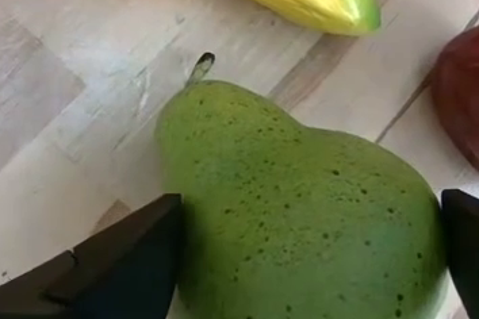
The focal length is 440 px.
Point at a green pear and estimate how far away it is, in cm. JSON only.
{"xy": [302, 256], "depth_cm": 8.7}
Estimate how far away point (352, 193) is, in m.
0.093
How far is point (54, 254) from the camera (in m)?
0.132
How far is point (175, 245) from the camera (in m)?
0.096
